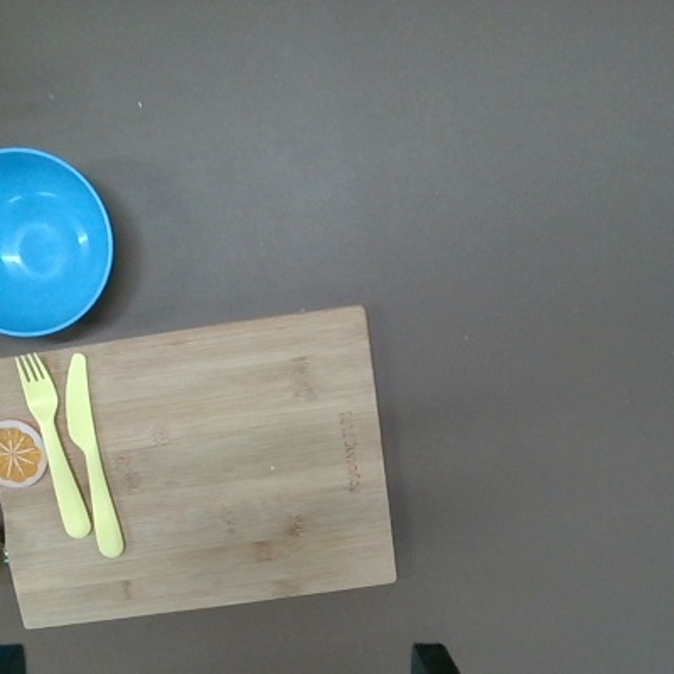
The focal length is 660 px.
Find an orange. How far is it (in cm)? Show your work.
Location: (10, 447)
Edge pixels: (3, 420), (20, 485)
Size in the image = sqrt((20 - 3)**2 + (485 - 420)**2) = 67 px
Actual size ~ 5.6 cm
Distance from the camera = focal length * actual size / size in the image = 660 * 5.6 / 67 = 55.2 cm
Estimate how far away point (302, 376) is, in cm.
53.4
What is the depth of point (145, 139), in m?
0.517
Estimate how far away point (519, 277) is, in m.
0.531
